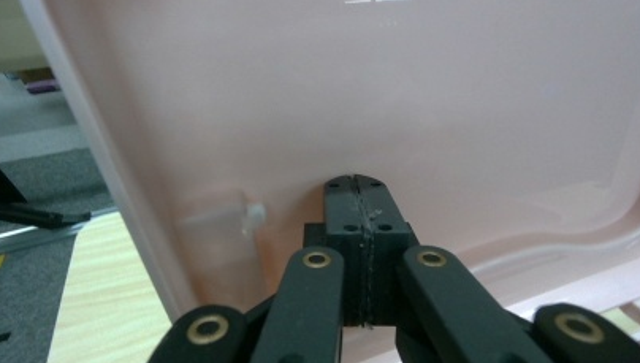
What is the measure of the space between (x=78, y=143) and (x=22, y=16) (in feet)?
1.54

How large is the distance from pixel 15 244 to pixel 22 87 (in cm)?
102.8

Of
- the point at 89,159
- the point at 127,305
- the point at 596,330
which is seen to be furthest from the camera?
the point at 89,159

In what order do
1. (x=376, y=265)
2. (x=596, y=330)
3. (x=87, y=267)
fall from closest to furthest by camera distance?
(x=596, y=330) < (x=376, y=265) < (x=87, y=267)

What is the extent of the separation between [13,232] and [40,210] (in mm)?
102

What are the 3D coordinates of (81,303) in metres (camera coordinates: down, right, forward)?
(0.101, -0.198, 0.285)

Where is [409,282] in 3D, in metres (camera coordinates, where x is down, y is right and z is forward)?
(0.020, 0.017, 0.067)

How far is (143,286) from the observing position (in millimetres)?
295

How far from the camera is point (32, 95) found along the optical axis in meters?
1.60

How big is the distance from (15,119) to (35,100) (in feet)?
0.47

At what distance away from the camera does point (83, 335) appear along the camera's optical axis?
0.27 metres

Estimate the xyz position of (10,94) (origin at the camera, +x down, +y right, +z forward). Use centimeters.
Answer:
(-41.0, -145.6, 161.8)

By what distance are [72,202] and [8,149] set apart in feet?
1.55

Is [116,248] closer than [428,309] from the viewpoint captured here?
No

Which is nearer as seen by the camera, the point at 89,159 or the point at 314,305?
the point at 314,305

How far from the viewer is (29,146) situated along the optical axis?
1362 mm

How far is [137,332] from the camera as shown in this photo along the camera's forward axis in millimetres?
268

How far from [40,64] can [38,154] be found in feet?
1.18

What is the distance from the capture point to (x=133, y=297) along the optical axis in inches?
11.35

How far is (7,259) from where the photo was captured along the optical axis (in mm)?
1012

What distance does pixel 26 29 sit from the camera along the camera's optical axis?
3.577 feet

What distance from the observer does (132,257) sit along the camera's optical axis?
31.4 cm

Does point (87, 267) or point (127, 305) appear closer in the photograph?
point (127, 305)
